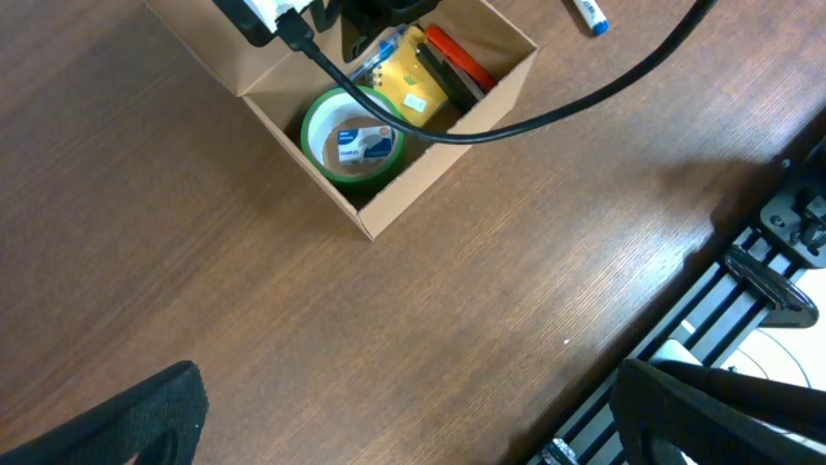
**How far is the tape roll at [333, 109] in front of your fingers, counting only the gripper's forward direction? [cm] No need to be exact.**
Estimated 32 cm.

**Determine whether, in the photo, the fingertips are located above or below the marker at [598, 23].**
The fingertips appear below the marker at [598, 23] in the photo.

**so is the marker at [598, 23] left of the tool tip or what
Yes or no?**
no

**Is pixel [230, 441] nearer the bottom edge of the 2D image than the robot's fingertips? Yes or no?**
Yes.

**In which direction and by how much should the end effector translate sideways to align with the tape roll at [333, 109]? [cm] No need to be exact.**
7 cm left or so.

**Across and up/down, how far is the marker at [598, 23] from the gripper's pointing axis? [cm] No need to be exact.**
You'd move 18 cm right and 8 cm up.

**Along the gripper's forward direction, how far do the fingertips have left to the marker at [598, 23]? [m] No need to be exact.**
0.40 m along the approach axis.

